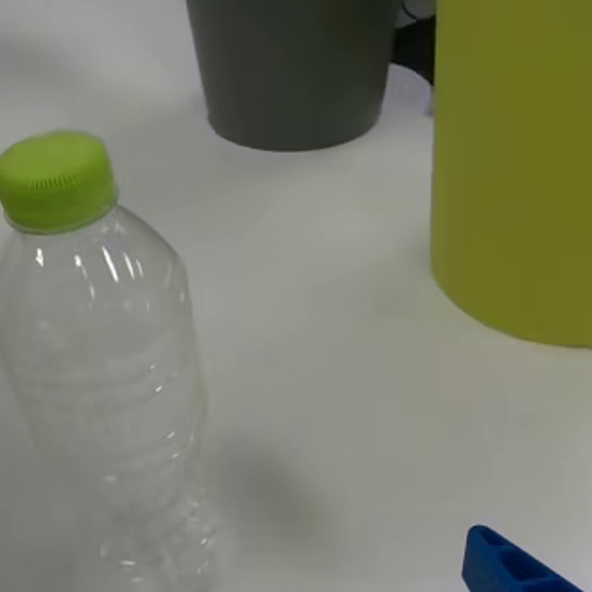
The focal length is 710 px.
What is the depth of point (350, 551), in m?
0.321
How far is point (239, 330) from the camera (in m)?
0.438
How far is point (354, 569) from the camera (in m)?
0.315
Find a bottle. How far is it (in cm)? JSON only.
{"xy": [108, 381], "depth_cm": 21.1}
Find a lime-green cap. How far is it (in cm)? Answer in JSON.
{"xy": [54, 178], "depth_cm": 18.1}
